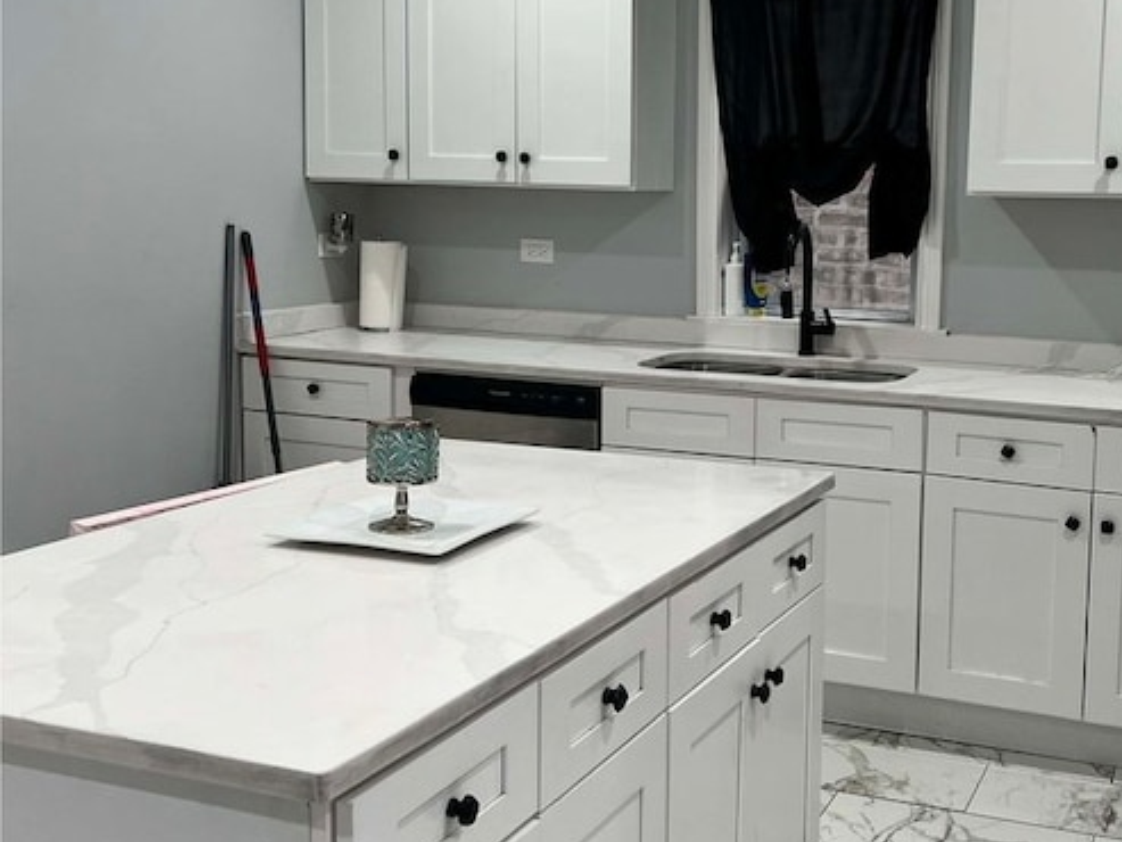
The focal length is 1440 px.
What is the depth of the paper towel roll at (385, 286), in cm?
479.3
